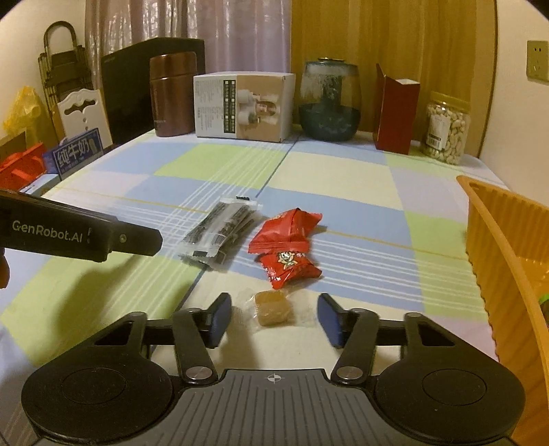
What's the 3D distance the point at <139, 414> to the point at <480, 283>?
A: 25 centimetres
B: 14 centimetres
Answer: A
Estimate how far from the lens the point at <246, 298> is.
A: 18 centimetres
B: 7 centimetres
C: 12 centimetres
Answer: A
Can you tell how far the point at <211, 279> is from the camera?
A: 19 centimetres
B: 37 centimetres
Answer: A
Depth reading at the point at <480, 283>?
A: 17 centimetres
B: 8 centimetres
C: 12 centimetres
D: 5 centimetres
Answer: A
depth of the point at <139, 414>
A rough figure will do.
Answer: 4 centimetres.
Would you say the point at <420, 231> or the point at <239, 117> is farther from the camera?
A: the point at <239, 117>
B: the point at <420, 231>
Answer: A
